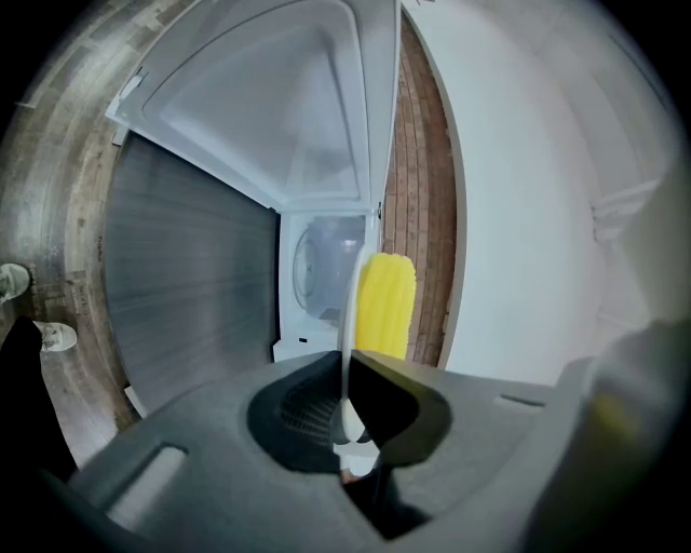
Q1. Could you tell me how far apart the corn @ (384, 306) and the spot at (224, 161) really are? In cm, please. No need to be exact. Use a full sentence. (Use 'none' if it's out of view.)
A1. The corn @ (384, 306) and the spot at (224, 161) sit about 25 centimeters from each other.

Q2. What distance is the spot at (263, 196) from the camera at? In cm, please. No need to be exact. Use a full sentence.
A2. The scene depth at the spot at (263, 196) is 26 centimeters.

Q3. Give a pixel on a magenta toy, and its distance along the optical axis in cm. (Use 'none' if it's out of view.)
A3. none

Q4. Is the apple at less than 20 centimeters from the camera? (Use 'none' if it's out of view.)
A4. none

